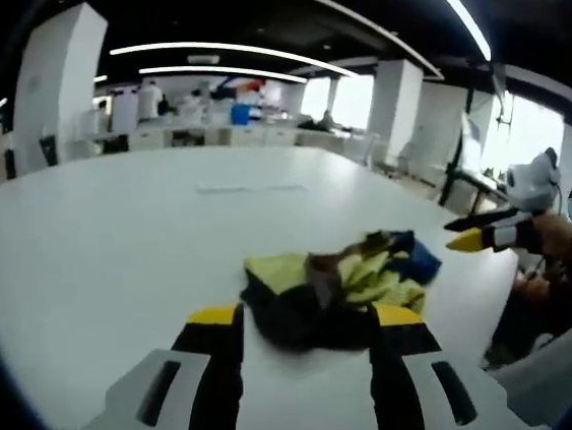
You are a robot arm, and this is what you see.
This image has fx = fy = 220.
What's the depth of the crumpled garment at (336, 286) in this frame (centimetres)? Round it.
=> about 20 centimetres
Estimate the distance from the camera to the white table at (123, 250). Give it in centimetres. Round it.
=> about 26 centimetres
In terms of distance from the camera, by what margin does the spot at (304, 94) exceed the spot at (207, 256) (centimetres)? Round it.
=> about 554 centimetres
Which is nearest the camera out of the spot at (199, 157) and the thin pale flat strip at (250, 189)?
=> the thin pale flat strip at (250, 189)
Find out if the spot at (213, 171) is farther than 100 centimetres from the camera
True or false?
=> false
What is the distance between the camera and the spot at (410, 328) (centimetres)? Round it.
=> about 7 centimetres
